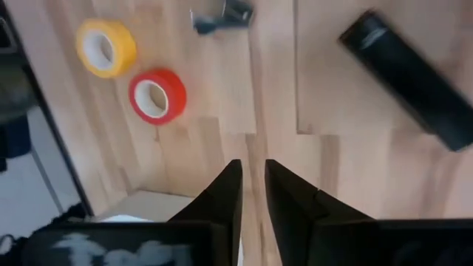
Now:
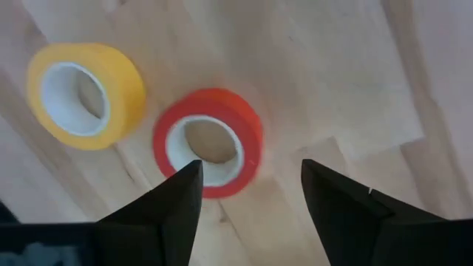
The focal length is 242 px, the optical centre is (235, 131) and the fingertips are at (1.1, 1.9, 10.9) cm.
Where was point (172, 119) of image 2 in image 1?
[141, 78]
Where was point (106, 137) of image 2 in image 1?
[109, 74]
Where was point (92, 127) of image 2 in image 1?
[104, 65]
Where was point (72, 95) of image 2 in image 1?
[98, 47]
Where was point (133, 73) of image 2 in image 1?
[132, 45]
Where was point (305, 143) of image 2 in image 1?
[204, 115]
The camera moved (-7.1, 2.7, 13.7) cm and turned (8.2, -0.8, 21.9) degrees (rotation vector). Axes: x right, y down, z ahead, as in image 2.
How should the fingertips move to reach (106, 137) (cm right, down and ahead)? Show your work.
Match in image 1: (109, 74)
Lens distortion: small, but there's too little parallax to triangulate reliably
Depth by eye ≈ 13.8 cm
Right of the camera = (x - centre x) × depth / focal length = (106 - 235) × 13.8 / 242 = -7.4 cm
Down from the camera = (y - centre y) × depth / focal length = (137 - 131) × 13.8 / 242 = 0.3 cm
From the fingertips = (right, down, depth) - fingertips = (-7.4, 0.3, 13.8) - (1.1, 1.9, 10.9) = (-8.5, -1.6, 2.9) cm
Between the fingers? no
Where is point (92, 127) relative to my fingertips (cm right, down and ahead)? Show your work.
Match in image 1: (104, 65)
Lens distortion: small
Without the rotation = (104, 65) rotated by (-8.2, 0.8, -21.9) degrees = (102, 152)
Disparity in y = 152 - 127 = 25 px
Pixels from centre = 152 - 131 = 21 px
Depth = (focal length × move down - pixels from centre × move ahead) / disparity = (242 × 2.7 - 21 × 13.7) / 25 = (653.4 - 287.7) / 25 = 365.7 / 25 = 14.6 cm
Right of the camera = (x - centre x) × depth / focal length = (92 - 235) × 14.6 / 242 = -8.6 cm
Down from the camera = (y - centre y) × depth / focal length = (127 - 131) × 14.6 / 242 = -0.2 cm
From the fingertips = (right, down, depth) - fingertips = (-8.6, -0.2, 14.6) - (1.1, 1.9, 10.9) = (-9.7, -2.1, 3.7) cm
Between the fingers? no
